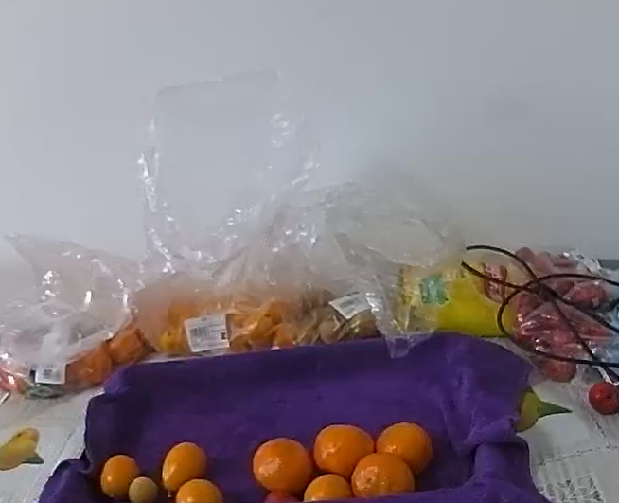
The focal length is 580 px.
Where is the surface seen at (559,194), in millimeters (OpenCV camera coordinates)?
(286, -75, 635)

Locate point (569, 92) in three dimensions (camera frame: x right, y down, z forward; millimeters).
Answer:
(279, -190, 592)

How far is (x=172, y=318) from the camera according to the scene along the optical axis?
632 millimetres

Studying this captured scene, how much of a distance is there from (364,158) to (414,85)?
0.10m

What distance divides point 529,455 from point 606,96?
0.43 meters

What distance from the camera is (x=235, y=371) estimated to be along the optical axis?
0.54 metres

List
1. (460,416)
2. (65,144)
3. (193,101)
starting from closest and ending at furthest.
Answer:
1. (460,416)
2. (193,101)
3. (65,144)

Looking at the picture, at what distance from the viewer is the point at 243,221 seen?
49.3 centimetres

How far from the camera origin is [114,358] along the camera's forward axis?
63.8 cm

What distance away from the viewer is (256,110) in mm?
542

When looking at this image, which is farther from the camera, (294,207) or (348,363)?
(348,363)

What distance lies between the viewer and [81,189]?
70.8cm

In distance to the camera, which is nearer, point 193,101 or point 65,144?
point 193,101

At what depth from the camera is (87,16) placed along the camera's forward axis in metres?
0.63

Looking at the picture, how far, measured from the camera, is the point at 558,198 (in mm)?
635

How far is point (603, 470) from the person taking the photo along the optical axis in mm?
357

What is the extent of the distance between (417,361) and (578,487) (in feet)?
0.63

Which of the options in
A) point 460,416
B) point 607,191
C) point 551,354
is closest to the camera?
point 460,416

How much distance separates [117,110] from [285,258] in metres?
0.30

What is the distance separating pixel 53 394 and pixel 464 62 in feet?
1.91

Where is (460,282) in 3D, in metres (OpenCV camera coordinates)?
(0.154, 0.030, 0.582)

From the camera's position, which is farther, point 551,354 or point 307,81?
point 307,81

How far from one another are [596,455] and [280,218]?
304 millimetres
